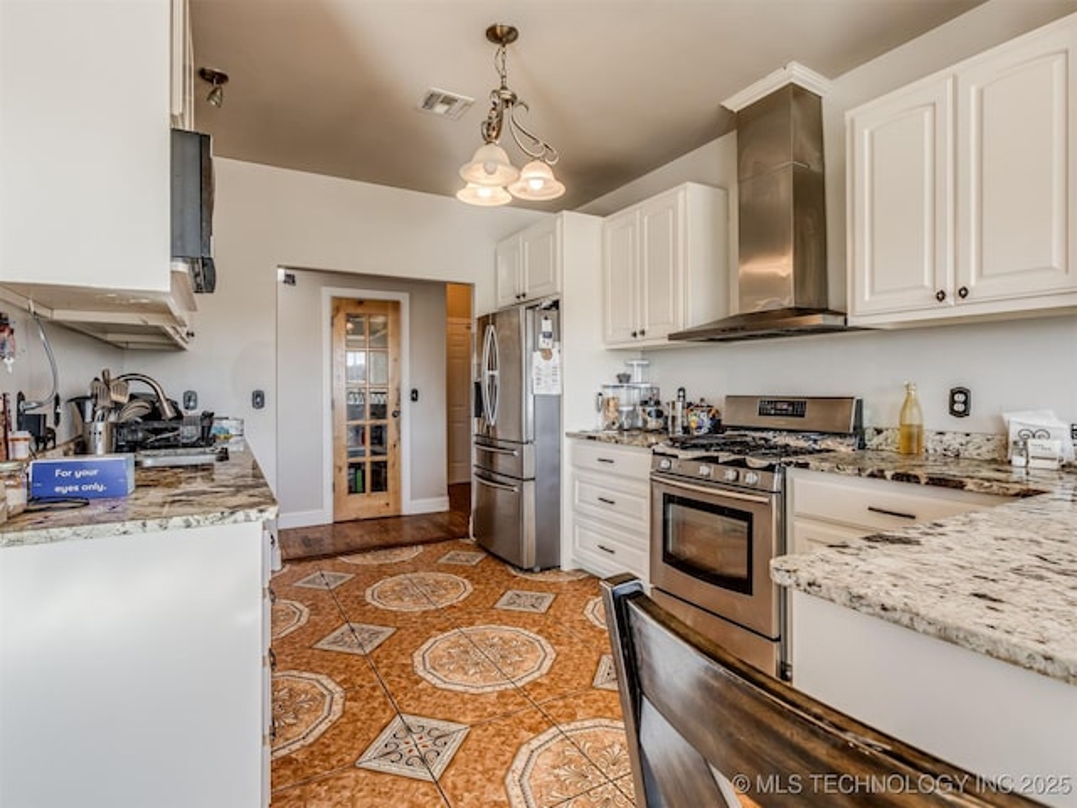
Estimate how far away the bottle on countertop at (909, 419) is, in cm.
244.3
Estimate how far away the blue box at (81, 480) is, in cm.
150.6
